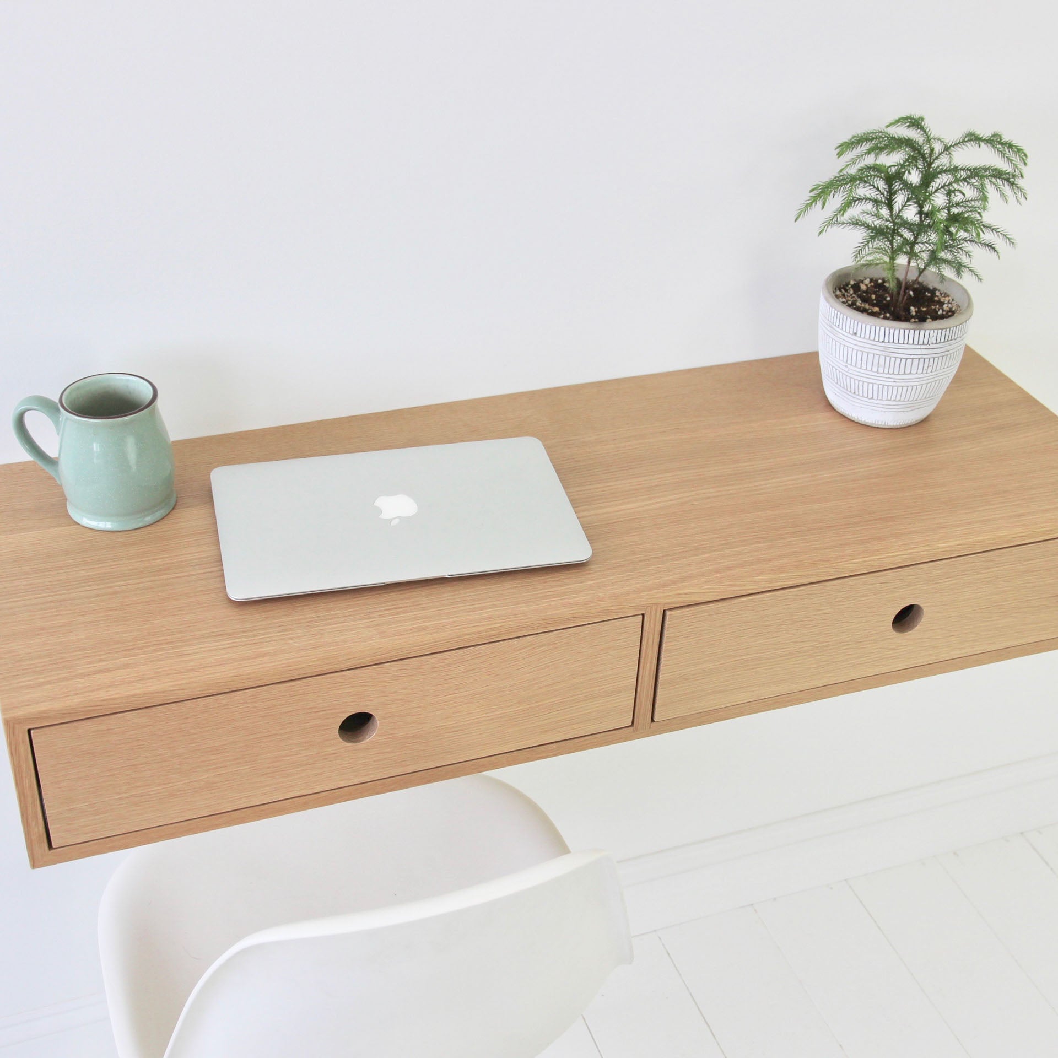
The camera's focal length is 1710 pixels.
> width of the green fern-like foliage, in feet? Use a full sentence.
The breadth of the green fern-like foliage is about 0.7 feet.
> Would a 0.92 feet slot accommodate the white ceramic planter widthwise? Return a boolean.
true
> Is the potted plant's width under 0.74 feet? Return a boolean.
true
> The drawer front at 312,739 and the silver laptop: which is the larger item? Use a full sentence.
Judging true size, the larger of the drawer front at 312,739 and the silver laptop is the drawer front.
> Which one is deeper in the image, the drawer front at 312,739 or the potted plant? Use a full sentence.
Given the potted plant and the drawer front at 312,739, the farther one from the lens is the potted plant.
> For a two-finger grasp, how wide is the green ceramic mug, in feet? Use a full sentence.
The estimated width of the green ceramic mug is 0.4 feet.
